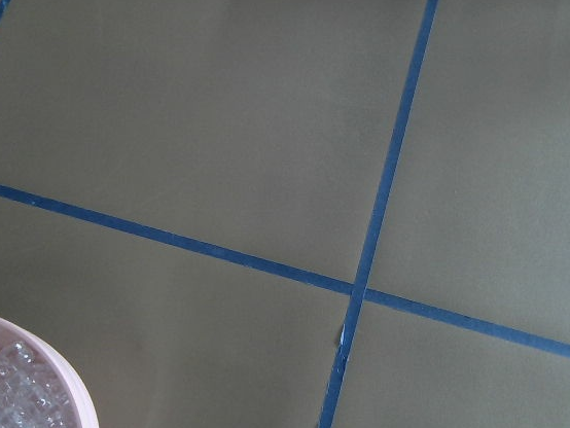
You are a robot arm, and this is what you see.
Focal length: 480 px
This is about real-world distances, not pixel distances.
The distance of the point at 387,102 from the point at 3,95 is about 35.4 cm.
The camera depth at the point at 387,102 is 43.4 cm.
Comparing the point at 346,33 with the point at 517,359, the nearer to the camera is the point at 517,359.
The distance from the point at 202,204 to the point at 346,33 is 21.2 cm.
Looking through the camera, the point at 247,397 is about 36.8 cm away.
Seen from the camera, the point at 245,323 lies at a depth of 38.3 cm.
